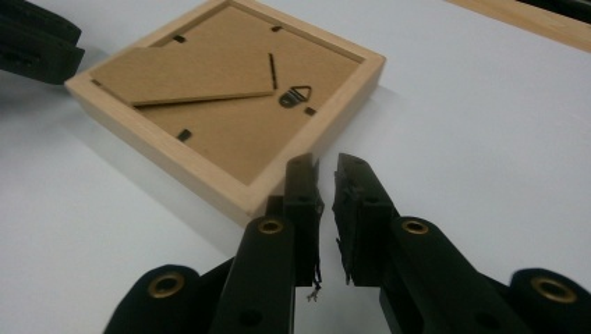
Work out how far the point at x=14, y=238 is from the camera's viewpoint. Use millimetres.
135 millimetres
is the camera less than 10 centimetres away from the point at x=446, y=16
Nope
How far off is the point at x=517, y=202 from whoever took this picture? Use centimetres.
15.6 centimetres
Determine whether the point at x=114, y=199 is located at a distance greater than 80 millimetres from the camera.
Yep
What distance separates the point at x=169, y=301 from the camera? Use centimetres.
5.0 centimetres
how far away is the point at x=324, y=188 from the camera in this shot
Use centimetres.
15.6 centimetres
